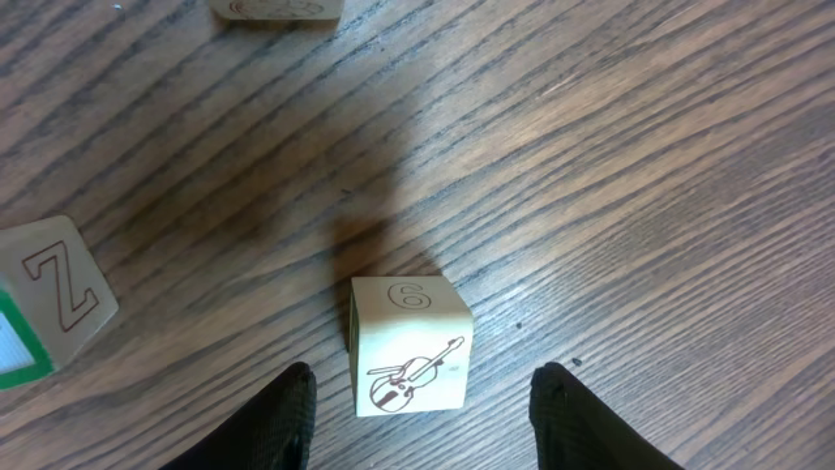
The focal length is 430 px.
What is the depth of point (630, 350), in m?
0.167
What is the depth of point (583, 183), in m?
0.140
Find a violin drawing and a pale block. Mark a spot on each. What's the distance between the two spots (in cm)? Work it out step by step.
Violin drawing: at (407, 377), depth ~ 11.2 cm
Pale block: at (410, 312), depth ~ 11.0 cm
Difference across the image ~ 1.8 cm
Depth difference = 11.2 - 11.0 = 0.2 cm
Straight-line distance = sqrt(difference across the image**2 + depth difference**2) = sqrt(1.8**2 + 0.2**2) = 1.8 cm
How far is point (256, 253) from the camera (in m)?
0.125
